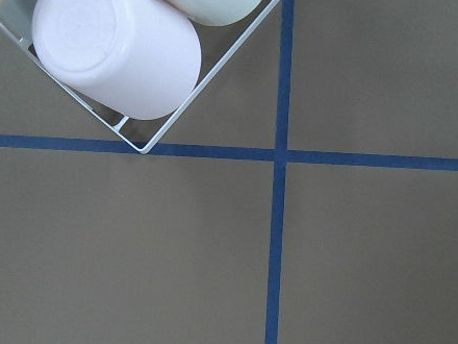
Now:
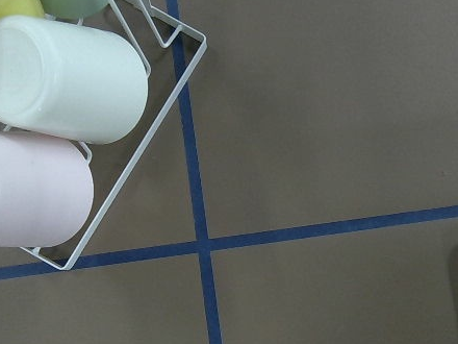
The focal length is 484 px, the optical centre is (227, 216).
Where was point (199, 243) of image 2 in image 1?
[277, 152]
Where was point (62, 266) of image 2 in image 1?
[140, 148]
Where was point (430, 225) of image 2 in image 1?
out of view
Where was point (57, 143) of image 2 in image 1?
[176, 12]
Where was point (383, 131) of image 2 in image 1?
out of view
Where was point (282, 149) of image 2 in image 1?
[378, 73]
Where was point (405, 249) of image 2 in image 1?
out of view
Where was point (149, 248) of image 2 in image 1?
[226, 148]
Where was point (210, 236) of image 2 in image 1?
[289, 147]
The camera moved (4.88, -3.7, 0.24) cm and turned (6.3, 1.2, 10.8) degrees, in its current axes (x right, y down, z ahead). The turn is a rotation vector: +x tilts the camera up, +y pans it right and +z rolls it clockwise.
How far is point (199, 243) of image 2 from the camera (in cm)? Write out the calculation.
In image 1: (277, 152)
Lens distortion: small
Without the rotation = (277, 152) rotated by (-6.3, -1.2, -10.8) degrees = (259, 198)
Parallax in x = 259 − 199 = 60 px
Pixels from centre = 259 − 227 = 32 px
Depth = (focal length × move right − pixels from centre × move ahead) ÷ parallax = (484 × 4.88 − 32 × 0.24) ÷ 60 = (2361.92 − 7.68) ÷ 60 = 2354.24 ÷ 60 = 39.2 cm
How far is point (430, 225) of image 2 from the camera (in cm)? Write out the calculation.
In image 1: out of view, so can't triangulate
Depth by eye ≈ 39.7 cm
